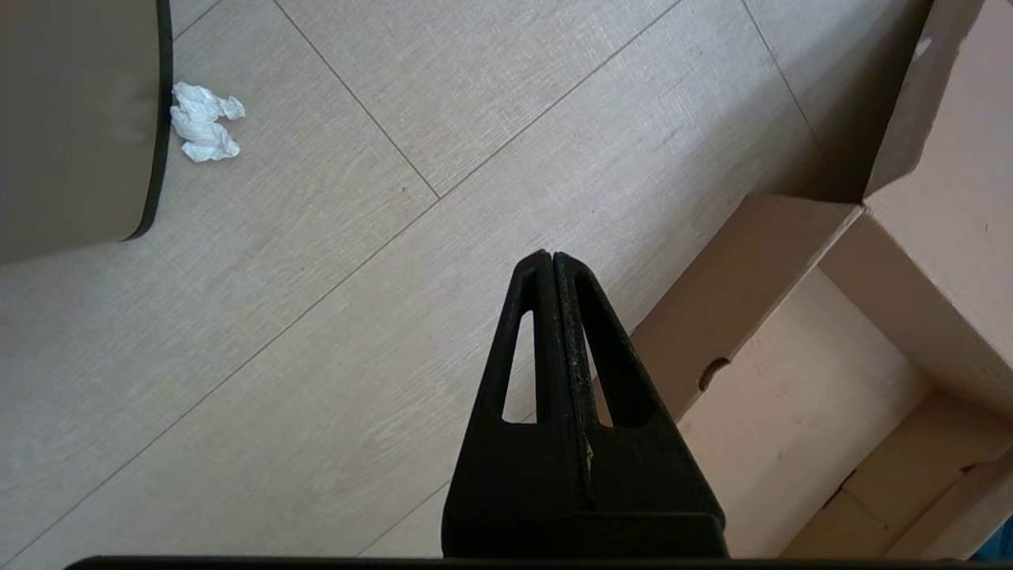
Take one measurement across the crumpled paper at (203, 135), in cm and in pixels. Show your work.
True size ≈ 5.6 cm
Endpoints: (200, 162), (210, 90)
Size in pixels = sqrt((210 - 200)^2 + (162 - 90)^2) = 73 px
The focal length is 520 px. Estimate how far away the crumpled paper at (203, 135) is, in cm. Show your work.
Depth = focal length * true size / size in pixels = 520 * 5.6 / 73 = 39.9 cm
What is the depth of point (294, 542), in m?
0.51
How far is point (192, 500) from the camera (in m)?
0.48
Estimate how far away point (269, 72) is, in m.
0.41
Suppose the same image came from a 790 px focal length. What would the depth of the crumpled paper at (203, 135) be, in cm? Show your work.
Depth = focal length * true size / size in pixels = 790 * 5.6 / 73 = 60.6 cm
